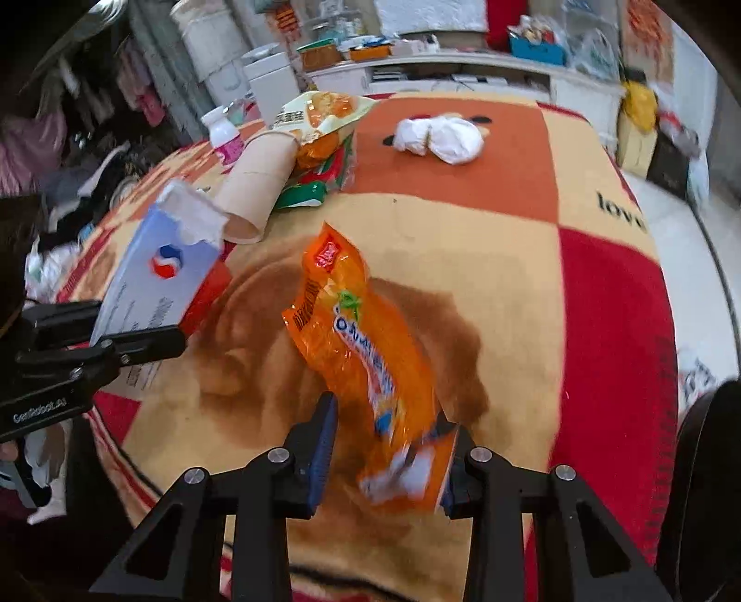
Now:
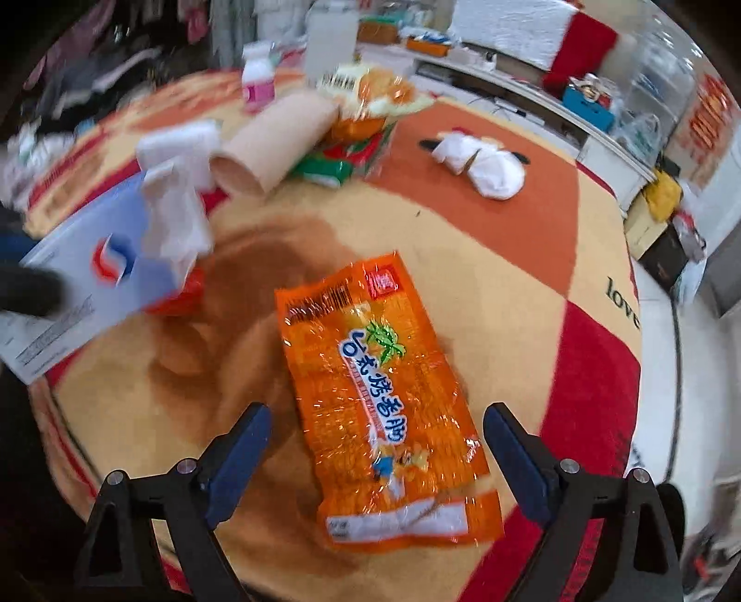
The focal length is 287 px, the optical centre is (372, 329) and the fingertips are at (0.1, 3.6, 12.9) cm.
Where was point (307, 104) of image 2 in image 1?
[268, 145]
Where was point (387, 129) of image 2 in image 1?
[346, 141]
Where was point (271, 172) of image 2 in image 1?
[259, 213]
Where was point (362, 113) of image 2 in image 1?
[315, 136]
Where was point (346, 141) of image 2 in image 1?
[313, 164]
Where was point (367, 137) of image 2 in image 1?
[330, 154]
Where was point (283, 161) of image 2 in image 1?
[266, 201]
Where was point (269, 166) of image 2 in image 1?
[255, 209]
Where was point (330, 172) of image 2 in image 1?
[309, 196]
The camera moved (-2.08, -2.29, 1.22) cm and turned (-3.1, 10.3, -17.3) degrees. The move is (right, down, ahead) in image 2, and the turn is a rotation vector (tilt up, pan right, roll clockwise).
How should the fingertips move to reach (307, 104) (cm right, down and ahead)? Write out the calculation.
Same point in image 1: (268, 145)
Lens distortion: too large to triangulate
Estimated depth ≈ 15.0 cm
Right of the camera ≈ -4.5 cm
Down from the camera ≈ -15.7 cm
From the fingertips = (right, down, depth) - fingertips = (-4.5, -15.7, 15.0) - (0.1, 3.6, 12.9) = (-4.6, -19.3, 2.1) cm
Between the fingers? no
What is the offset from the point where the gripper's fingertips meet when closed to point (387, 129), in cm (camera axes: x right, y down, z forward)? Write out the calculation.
Same point in image 1: (346, 141)
Lens distortion: too large to triangulate
Estimated depth ≈ 19.7 cm
Right of the camera ≈ 1.2 cm
Down from the camera ≈ -16.7 cm
From the fingertips = (right, down, depth) - fingertips = (1.2, -16.7, 19.7) - (0.1, 3.6, 12.9) = (1.1, -20.3, 6.8) cm
Between the fingers? no
